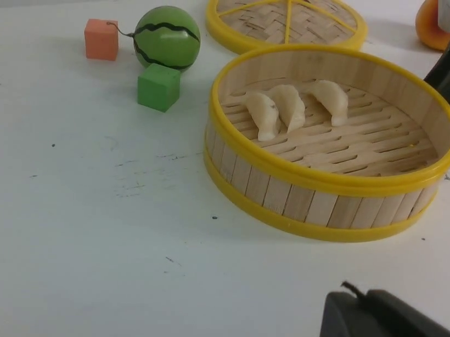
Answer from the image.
Two boxes are each made to snugly fit one item, the basket @ (336, 184) or the cube @ (160, 78). Which box is made for the basket @ (336, 184), the bigger box or the smaller box? Answer: the bigger box
In standard image coordinates, is the x value of the basket @ (336, 184) greater than half the image width? Answer: yes
